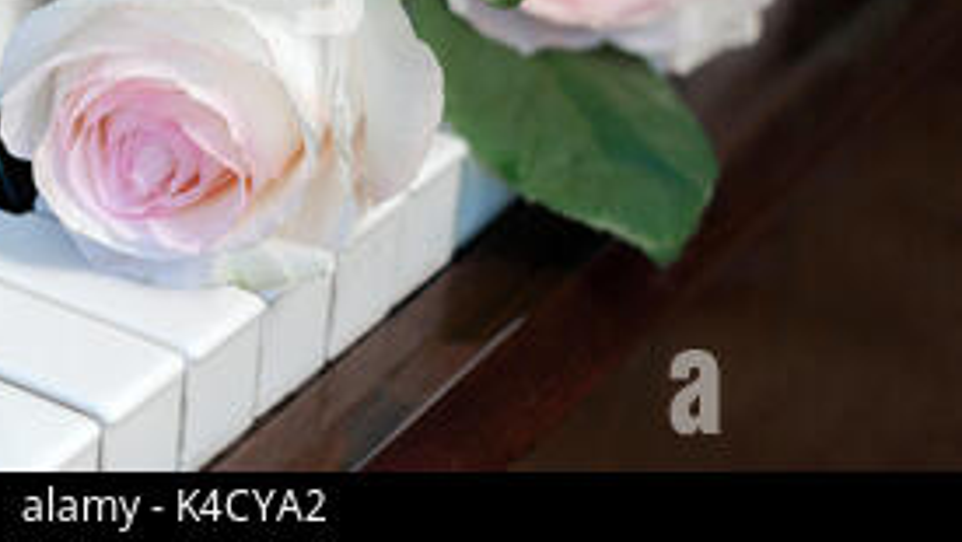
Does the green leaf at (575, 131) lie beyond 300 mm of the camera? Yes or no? Yes
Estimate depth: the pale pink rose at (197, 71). I'd say 509 mm.
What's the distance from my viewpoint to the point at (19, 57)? Roughly 523 mm from the viewpoint.
